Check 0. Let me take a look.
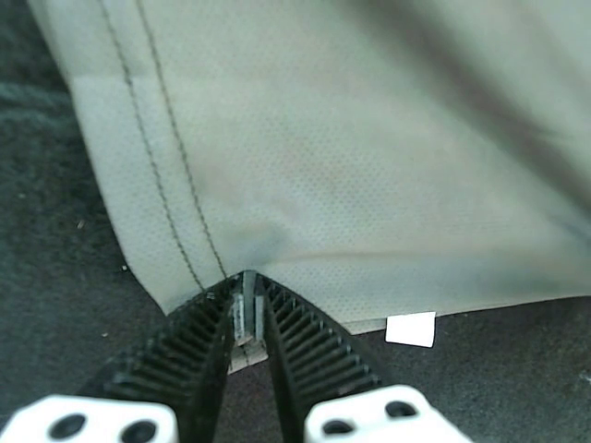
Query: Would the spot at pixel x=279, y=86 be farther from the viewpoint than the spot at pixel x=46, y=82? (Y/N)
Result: Y
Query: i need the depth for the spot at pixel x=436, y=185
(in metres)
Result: 0.165 meters
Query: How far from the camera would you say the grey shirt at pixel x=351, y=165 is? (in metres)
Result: 0.152 meters
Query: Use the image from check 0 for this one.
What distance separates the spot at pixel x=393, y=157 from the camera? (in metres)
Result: 0.157 meters
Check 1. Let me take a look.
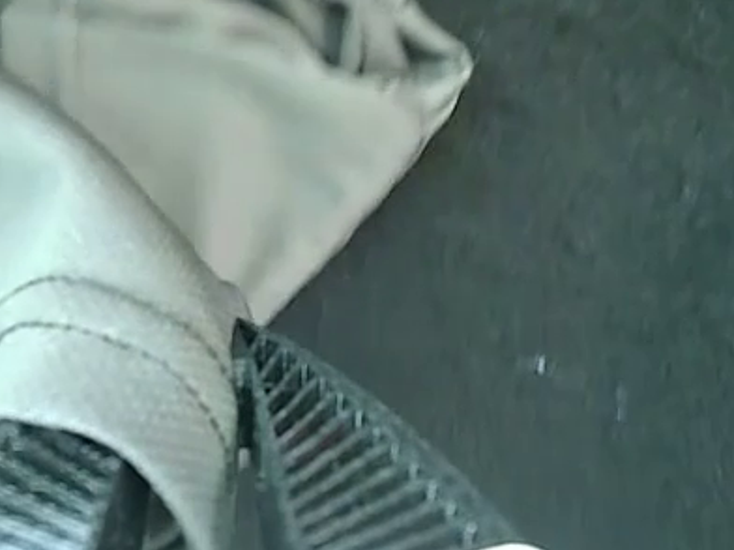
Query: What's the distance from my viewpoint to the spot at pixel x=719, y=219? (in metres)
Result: 0.243 meters
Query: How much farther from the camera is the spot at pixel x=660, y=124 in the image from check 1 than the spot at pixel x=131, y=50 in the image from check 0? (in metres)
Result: 0.112 meters
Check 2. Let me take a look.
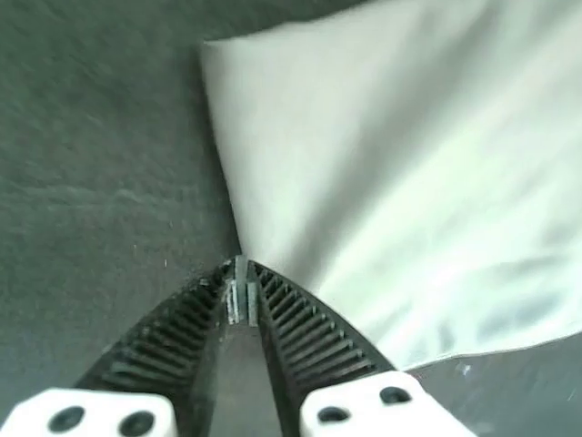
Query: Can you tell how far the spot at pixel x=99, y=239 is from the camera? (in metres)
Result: 0.187 meters
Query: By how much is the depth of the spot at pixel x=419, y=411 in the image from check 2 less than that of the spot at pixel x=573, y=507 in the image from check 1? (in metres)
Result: 0.184 meters
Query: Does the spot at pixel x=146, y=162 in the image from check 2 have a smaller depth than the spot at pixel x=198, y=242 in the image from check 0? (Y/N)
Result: N
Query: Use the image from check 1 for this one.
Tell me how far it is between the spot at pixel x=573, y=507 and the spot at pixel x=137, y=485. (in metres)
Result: 0.192 meters
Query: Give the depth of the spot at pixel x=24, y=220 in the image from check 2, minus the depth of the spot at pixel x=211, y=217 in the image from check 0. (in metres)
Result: 0.040 meters
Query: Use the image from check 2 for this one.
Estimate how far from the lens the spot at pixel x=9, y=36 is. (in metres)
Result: 0.159 meters
